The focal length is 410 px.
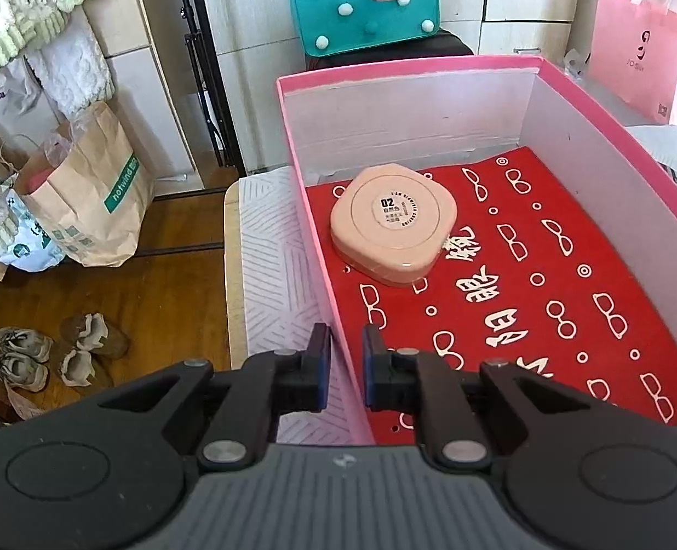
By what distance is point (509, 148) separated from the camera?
32.4 cm

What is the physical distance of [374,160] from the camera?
0.302m

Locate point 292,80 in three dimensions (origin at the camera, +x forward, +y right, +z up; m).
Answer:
(0.240, -0.030, 0.124)

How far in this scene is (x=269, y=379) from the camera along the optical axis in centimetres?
8.8

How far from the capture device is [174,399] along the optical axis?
75 mm

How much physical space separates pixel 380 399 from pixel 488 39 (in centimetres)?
117.7

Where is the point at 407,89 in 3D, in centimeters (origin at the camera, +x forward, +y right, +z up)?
(26.0, 4.8, 12.8)

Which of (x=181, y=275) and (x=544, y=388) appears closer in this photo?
(x=544, y=388)

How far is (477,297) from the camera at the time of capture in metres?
0.243

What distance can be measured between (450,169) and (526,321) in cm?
13.9

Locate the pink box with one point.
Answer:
[331,284]

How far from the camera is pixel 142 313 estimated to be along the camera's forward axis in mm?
1056

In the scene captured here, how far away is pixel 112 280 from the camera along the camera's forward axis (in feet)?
3.680

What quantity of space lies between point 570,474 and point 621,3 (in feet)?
3.688

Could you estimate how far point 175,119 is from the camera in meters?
1.062

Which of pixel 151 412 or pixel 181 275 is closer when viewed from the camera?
pixel 151 412

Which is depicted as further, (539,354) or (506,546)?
(539,354)

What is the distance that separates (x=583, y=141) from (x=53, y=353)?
125.3 centimetres

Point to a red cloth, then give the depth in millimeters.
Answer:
[528,284], 243 millimeters

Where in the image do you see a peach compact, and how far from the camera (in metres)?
[394, 223], 0.255 metres
